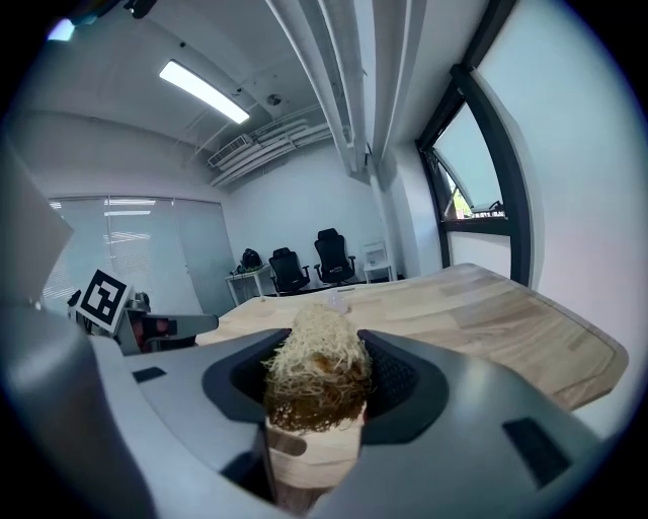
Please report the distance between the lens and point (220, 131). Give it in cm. 165.5 centimetres or so.
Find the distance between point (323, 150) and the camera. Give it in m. Roughly 2.547 metres from the viewpoint.
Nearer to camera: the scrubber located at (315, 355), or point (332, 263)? The scrubber located at (315, 355) is the nearer one.
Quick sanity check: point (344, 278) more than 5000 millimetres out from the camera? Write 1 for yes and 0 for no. 0
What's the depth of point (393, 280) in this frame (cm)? Approximately 216.2 centimetres.
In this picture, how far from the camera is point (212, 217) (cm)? 274.9 centimetres.
